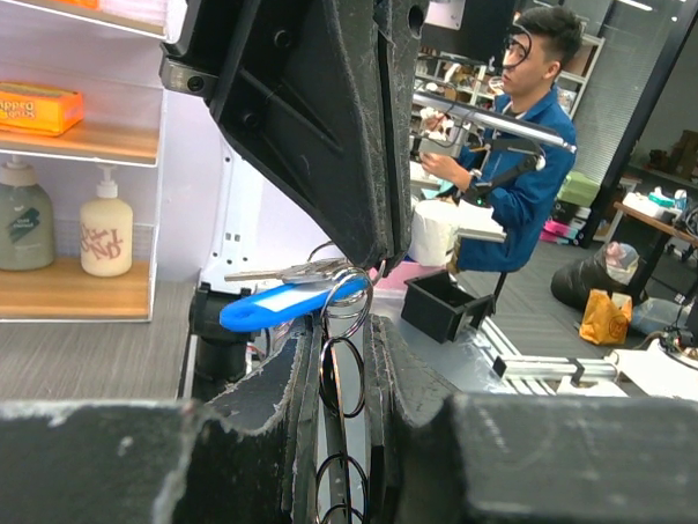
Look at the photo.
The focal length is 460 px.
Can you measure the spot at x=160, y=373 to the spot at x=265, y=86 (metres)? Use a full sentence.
The spot at x=160, y=373 and the spot at x=265, y=86 are 0.54 metres apart.
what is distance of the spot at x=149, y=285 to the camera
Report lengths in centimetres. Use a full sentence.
The range from the camera to the spot at x=149, y=285 is 74 centimetres.
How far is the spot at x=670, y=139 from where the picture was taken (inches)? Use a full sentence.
The distance from the camera to the spot at x=670, y=139 is 167 inches.
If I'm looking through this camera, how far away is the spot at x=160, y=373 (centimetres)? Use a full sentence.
In camera coordinates, the spot at x=160, y=373 has a depth of 60 centimetres.
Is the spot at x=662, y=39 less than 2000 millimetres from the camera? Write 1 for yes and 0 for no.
0
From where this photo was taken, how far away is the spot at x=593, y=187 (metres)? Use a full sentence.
The range from the camera to the spot at x=593, y=187 is 4.23 metres.
